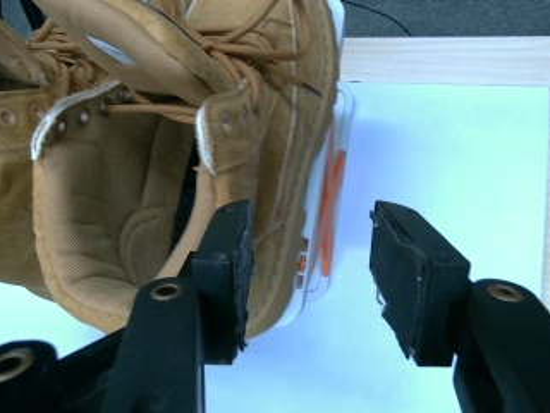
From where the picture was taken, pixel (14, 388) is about 52 millimetres away.
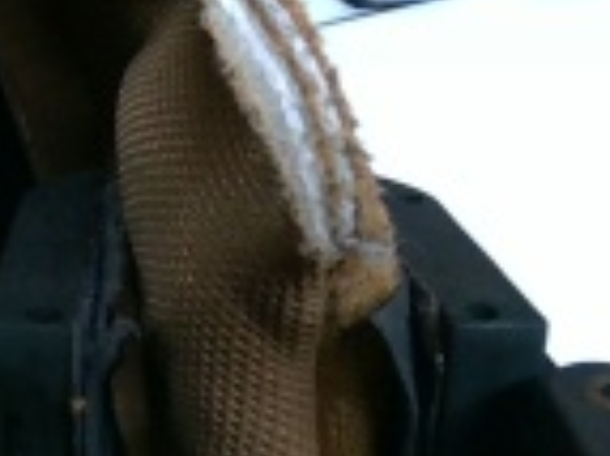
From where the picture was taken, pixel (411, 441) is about 83 millimetres away.
